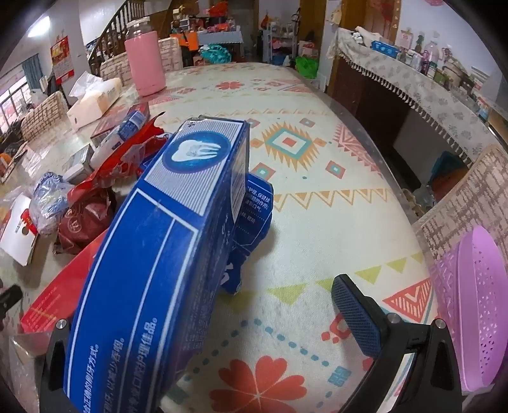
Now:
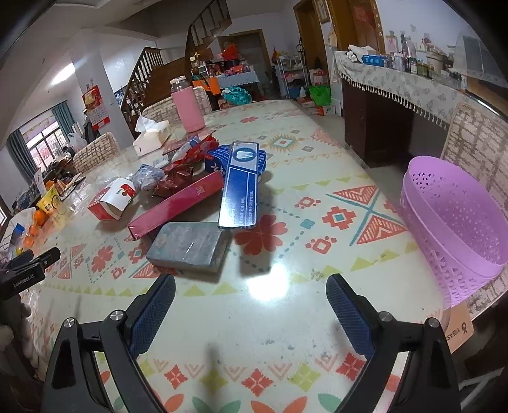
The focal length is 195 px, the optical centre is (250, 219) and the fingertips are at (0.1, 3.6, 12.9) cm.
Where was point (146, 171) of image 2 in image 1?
[45, 193]
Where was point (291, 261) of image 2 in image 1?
out of view
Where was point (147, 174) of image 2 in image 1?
[44, 204]
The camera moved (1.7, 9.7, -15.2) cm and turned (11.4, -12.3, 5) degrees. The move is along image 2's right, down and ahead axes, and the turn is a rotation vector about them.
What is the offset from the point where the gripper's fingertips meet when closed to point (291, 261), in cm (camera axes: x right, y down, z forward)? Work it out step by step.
In image 1: out of view, so can't triangulate
Depth ≈ 17.1 cm
Right of the camera ≈ 3.7 cm
Down from the camera ≈ 3.8 cm
Offset = (right, down, depth) - fingertips = (3.7, 3.8, 17.1) - (0.1, 3.6, 12.9) = (3.6, 0.2, 4.2) cm
Between the fingers? no
